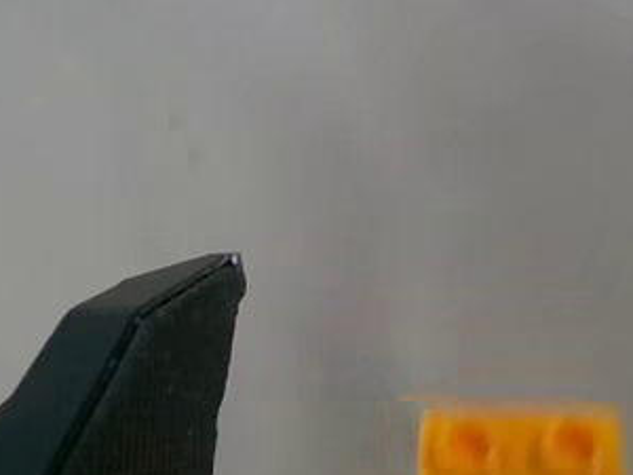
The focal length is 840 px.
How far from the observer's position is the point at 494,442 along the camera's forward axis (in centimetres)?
13.3

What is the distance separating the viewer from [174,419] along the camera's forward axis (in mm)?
81

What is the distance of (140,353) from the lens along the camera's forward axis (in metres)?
0.07

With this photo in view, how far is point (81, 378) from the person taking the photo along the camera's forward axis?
0.07 meters

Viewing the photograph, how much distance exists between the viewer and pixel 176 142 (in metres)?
0.23

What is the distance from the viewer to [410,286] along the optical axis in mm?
185

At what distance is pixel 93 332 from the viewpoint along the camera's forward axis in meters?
0.08

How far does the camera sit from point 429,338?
6.71 inches

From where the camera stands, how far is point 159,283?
0.294 feet

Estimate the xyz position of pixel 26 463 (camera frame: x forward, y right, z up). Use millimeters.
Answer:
(64, -21, -16)
